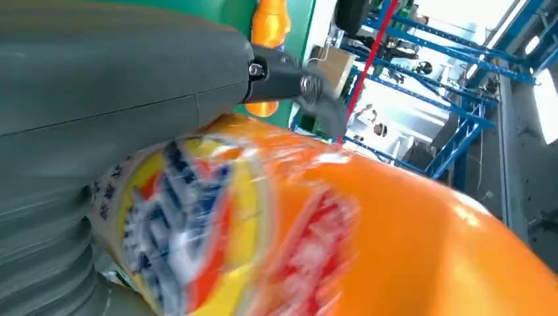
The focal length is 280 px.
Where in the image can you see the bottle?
(368, 224)

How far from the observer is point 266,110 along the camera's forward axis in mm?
640
